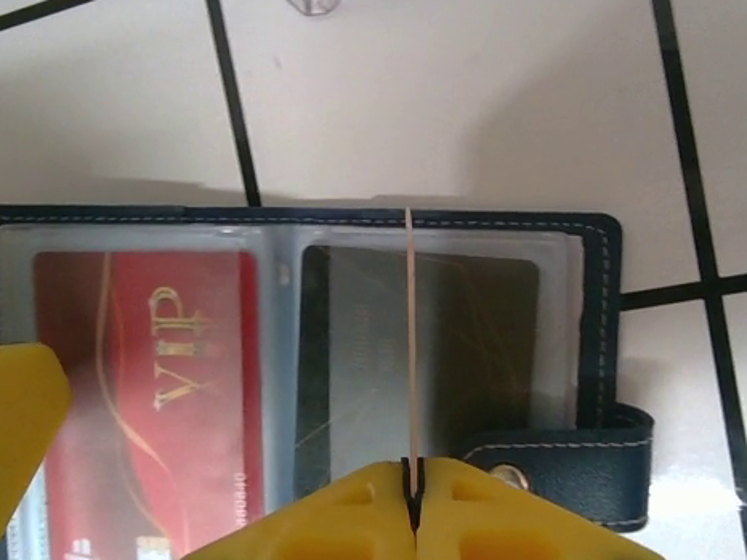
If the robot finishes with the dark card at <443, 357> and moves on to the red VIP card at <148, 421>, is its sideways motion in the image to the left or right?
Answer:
left
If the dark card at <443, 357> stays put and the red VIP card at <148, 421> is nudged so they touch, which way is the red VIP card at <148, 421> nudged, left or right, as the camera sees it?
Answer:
right
